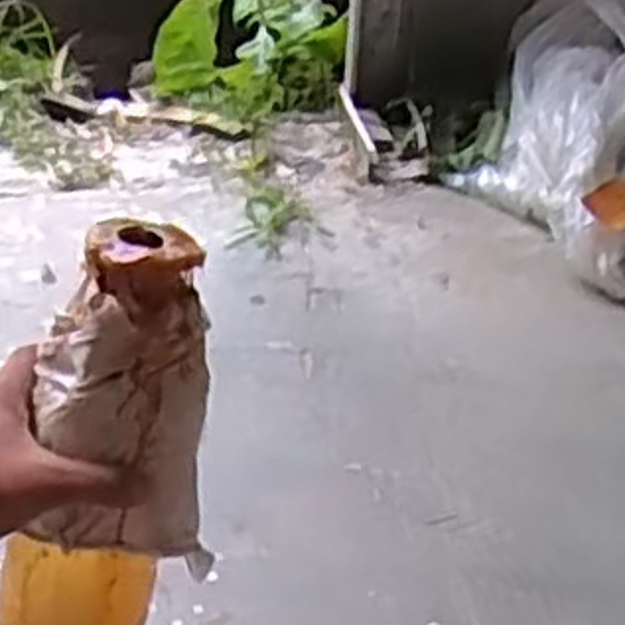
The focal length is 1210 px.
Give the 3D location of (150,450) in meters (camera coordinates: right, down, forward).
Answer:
(-0.083, 0.071, 0.613)

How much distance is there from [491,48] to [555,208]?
34.4 cm

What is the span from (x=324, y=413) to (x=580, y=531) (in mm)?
239

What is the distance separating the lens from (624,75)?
1.32m

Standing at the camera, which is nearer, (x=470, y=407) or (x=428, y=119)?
(x=470, y=407)

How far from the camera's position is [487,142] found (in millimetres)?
1378

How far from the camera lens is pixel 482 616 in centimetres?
83.9

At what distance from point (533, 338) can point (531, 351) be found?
2.6 cm

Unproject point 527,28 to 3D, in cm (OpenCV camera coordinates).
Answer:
(25.6, -33.7, 146.9)

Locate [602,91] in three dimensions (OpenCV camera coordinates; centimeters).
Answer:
(30.9, -23.5, 131.2)

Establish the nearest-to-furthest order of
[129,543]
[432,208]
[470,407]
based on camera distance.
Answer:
1. [129,543]
2. [470,407]
3. [432,208]

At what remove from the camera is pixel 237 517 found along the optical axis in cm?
90.0

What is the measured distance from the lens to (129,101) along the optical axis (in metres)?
1.53

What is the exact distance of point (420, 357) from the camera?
1097mm

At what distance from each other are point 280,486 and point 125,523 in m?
0.32

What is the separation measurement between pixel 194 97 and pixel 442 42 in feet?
1.01

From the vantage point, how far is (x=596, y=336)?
1149 millimetres

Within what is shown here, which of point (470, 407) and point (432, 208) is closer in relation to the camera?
point (470, 407)

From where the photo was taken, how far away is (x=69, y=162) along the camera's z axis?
1.38m

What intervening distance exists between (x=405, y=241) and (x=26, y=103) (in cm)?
53.2

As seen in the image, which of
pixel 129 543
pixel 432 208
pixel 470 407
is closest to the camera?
pixel 129 543

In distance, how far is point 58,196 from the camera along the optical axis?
51.18 inches
